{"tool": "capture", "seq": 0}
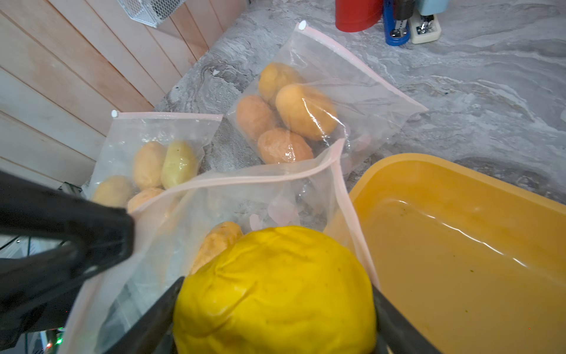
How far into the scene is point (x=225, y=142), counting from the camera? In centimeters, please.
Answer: 38.6
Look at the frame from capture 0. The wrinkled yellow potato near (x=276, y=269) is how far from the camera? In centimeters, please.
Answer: 6.7
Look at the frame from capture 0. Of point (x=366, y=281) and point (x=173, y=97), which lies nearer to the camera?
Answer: point (x=366, y=281)
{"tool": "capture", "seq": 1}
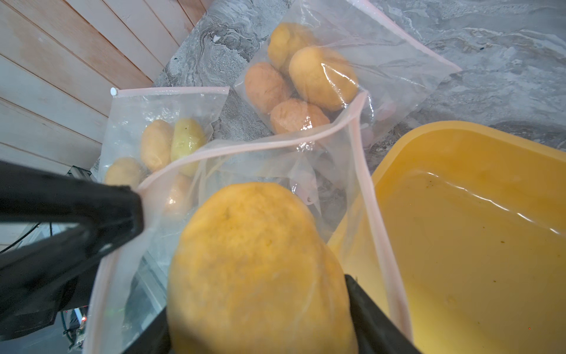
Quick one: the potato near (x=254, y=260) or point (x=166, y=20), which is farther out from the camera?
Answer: point (x=166, y=20)
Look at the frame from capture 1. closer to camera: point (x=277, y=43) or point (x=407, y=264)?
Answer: point (x=407, y=264)
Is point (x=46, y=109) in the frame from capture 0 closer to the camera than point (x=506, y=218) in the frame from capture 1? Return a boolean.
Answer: False
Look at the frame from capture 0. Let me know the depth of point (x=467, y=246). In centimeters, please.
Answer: 20.6
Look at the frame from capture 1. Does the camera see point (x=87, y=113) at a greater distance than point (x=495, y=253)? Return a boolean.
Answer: True
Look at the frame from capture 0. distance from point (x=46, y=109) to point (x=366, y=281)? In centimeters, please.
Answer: 66.0
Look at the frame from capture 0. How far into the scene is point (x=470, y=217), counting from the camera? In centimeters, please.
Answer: 20.6
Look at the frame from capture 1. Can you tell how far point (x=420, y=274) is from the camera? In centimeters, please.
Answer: 20.3
